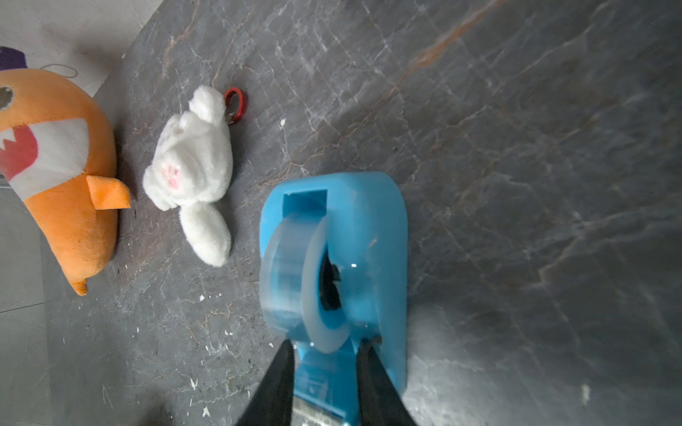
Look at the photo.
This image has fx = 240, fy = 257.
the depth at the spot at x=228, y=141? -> ~15.9 cm
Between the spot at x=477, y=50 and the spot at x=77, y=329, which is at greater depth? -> the spot at x=77, y=329
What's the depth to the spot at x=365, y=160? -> ~12.3 cm
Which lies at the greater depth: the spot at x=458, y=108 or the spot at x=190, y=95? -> the spot at x=190, y=95
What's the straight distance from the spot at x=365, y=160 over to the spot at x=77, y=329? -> ~54.7 cm
